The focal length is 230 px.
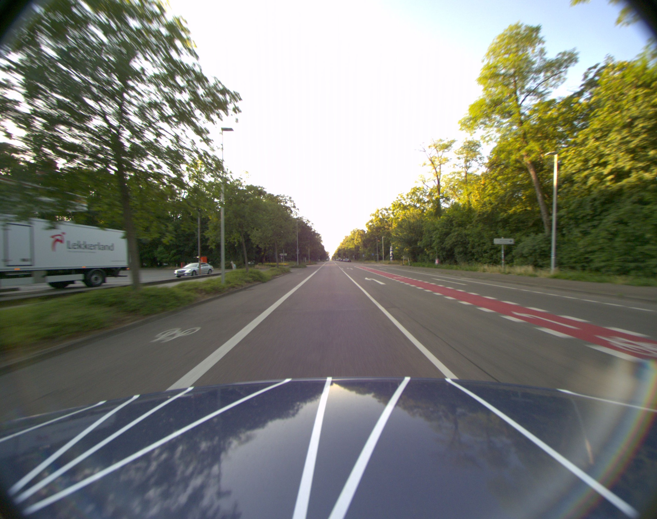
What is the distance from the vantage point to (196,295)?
392 inches

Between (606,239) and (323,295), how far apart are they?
1723cm

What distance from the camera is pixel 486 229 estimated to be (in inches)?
1036

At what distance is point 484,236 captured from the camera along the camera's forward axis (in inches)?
983

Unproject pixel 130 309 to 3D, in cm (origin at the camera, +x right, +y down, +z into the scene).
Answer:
(-543, 130, 629)

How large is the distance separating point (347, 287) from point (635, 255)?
47.7ft

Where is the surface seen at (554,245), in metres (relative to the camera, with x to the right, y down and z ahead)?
(15.66, -1.16, 16.05)

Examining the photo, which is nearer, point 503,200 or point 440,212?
point 503,200

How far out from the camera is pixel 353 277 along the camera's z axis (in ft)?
62.1

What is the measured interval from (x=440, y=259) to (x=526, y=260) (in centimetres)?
1413

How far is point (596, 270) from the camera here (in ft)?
47.2

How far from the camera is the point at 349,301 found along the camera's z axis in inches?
343

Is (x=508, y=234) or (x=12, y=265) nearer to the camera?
(x=12, y=265)

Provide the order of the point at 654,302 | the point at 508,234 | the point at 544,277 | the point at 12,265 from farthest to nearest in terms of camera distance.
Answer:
1. the point at 508,234
2. the point at 544,277
3. the point at 12,265
4. the point at 654,302

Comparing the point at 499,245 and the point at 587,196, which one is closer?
the point at 587,196

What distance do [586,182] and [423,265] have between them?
22.3m

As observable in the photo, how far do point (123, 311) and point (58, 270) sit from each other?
10.8 metres

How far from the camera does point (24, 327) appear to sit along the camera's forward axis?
4.42 m

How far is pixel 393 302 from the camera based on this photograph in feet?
27.2

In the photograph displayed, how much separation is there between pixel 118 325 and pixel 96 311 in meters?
0.77

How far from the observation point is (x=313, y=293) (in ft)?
36.2

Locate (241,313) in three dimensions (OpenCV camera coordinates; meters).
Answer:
(-2.87, 1.65, 7.49)

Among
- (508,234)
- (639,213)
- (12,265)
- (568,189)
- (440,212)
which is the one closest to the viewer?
(12,265)
